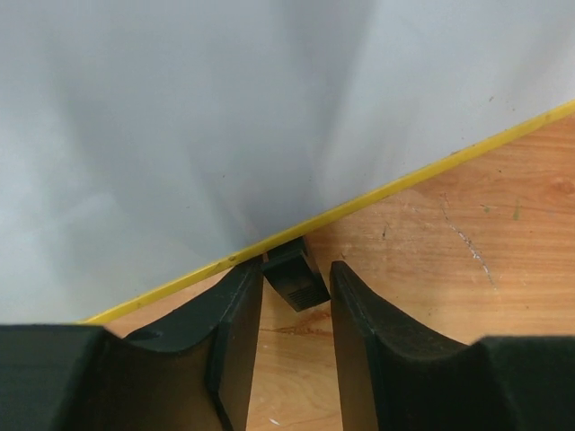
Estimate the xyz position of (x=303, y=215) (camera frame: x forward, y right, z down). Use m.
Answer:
(0.150, 0.006, 0.000)

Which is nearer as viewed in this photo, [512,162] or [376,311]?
[376,311]

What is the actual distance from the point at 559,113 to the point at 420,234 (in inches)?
2.65

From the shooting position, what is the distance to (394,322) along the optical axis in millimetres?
86

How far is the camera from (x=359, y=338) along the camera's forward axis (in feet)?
0.258

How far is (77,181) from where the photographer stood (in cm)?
15.3

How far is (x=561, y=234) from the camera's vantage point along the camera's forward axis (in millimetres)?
147

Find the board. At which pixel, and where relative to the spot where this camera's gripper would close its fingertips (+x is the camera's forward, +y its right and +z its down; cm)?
(134, 117), offset (0.0, -6.1, -5.8)

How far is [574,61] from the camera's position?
135mm

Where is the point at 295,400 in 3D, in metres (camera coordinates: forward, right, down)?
(0.156, 0.003, 0.076)

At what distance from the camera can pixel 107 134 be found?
0.493ft

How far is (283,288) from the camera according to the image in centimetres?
14.0

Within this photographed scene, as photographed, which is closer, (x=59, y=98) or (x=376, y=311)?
(x=376, y=311)

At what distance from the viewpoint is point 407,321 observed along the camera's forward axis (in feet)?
0.287

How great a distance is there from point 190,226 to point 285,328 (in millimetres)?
55

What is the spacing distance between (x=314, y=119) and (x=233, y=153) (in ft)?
0.109

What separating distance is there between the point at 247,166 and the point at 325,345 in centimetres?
7.7
